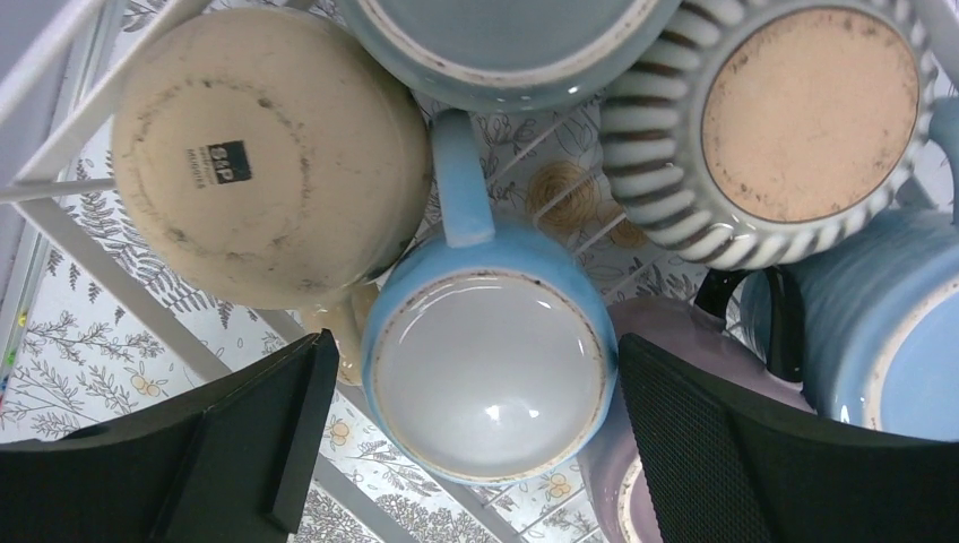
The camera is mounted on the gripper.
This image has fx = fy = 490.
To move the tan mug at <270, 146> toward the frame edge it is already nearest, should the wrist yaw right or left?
right

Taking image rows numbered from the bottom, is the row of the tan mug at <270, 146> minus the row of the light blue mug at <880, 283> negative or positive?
positive

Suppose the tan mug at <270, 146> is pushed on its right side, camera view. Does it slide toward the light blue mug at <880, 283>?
no

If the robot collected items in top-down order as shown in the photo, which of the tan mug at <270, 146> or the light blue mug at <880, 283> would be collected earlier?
the tan mug

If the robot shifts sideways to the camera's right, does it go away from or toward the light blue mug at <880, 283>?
toward

